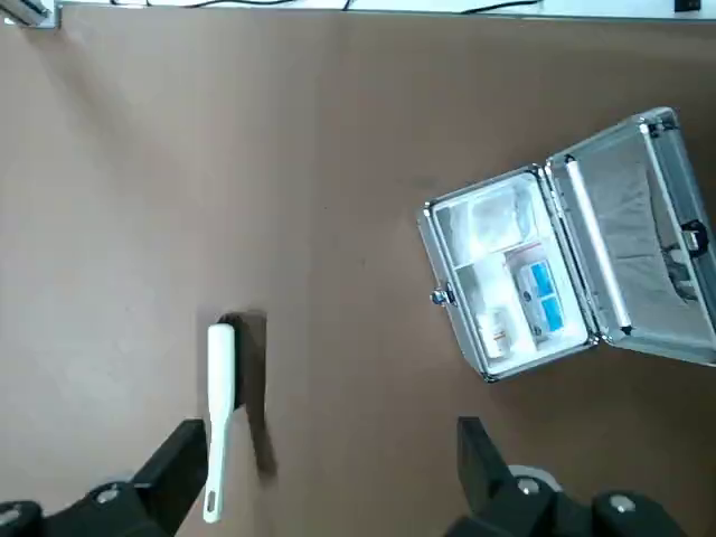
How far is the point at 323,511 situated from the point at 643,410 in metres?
0.531

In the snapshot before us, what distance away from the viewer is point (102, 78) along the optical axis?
673mm

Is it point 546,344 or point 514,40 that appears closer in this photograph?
point 546,344

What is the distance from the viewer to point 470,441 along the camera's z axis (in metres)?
0.121

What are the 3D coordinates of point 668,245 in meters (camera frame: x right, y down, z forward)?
(0.313, -0.025, 0.435)

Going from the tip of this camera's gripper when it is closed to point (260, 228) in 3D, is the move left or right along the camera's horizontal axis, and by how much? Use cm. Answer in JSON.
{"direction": "left", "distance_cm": 14.6}

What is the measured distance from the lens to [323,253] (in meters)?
0.675

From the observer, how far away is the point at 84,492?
687mm

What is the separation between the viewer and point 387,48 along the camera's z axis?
66.7 cm

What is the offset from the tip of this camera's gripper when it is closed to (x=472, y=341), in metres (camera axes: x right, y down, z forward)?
(0.158, 0.040, 0.417)

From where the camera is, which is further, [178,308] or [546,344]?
[178,308]

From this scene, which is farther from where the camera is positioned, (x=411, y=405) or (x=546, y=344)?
(x=411, y=405)

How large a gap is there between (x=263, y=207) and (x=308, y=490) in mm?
453

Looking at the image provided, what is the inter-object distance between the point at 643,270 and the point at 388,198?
1.153ft

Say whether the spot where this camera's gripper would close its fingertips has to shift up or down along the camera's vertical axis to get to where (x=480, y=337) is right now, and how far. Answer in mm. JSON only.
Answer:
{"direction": "down", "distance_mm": 34}

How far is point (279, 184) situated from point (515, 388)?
48.9 centimetres

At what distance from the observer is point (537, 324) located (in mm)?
583

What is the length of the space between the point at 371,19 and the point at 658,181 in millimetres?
478

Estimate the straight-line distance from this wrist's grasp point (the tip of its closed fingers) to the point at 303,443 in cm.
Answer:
57.6

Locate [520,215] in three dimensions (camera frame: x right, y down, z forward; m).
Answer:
(0.214, -0.073, 0.572)

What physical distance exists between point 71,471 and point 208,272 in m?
0.390

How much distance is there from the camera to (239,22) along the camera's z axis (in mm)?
669

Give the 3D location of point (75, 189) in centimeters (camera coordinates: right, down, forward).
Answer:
(-44.7, -12.7, 67.7)

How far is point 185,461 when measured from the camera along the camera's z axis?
0.122 metres

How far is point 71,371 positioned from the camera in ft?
2.243
